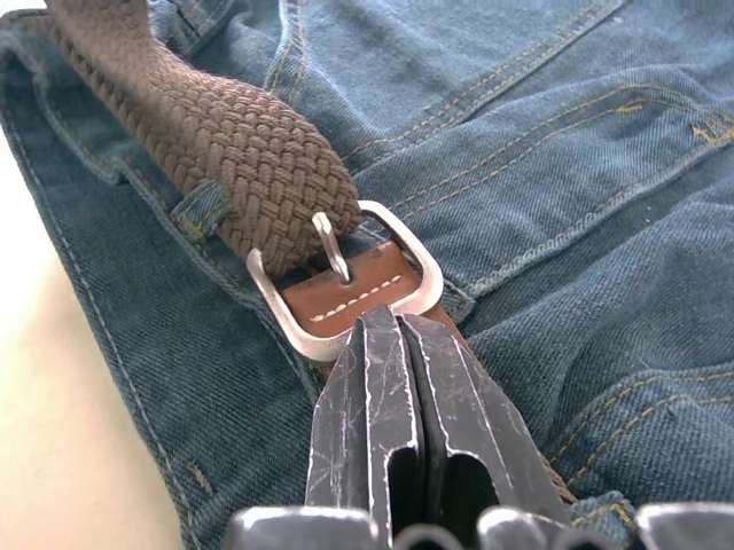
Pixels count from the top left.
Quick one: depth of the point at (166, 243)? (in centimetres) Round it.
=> ~14 centimetres
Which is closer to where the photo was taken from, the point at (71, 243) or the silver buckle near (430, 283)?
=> The silver buckle near (430, 283)
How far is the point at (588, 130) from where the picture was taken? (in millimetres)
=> ~157 millimetres
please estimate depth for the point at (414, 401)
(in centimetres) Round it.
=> ~7 centimetres
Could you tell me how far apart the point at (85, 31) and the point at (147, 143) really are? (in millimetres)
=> ~39 millimetres
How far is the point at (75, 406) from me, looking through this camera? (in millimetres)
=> ~120 millimetres
